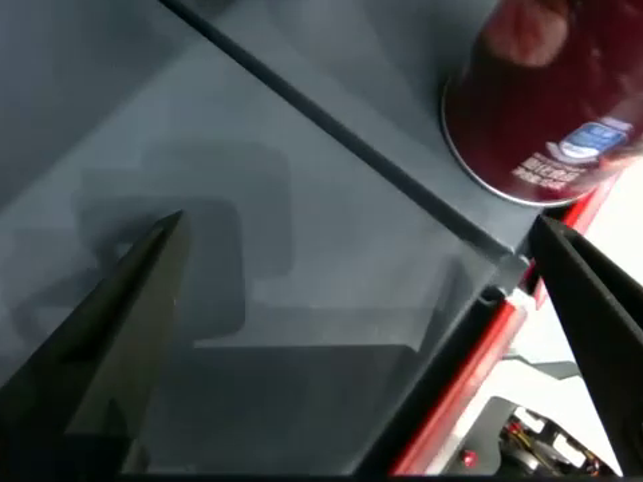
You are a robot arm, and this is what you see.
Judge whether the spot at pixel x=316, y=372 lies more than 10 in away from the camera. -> no
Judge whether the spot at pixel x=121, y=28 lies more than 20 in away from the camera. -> no
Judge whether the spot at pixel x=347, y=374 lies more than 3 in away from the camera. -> yes
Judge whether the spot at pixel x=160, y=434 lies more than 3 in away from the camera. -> yes
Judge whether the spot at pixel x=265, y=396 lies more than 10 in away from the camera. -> no
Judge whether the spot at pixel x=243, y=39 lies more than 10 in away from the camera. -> no
